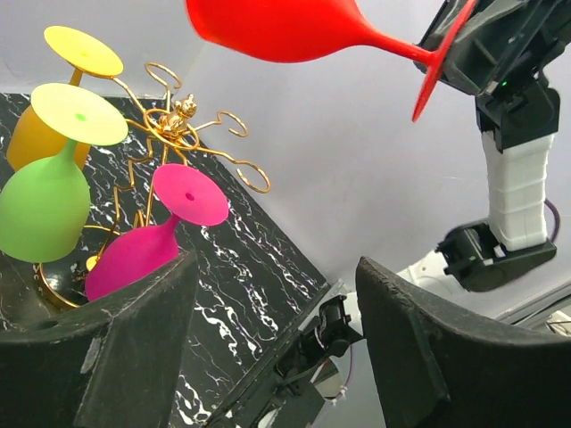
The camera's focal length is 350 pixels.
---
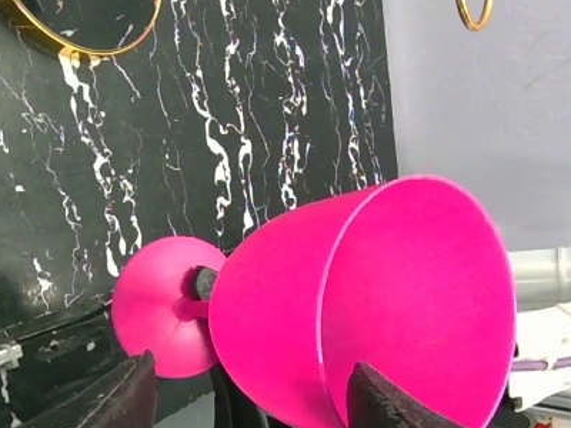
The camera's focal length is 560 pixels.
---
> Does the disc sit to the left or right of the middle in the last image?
left
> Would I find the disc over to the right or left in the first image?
left
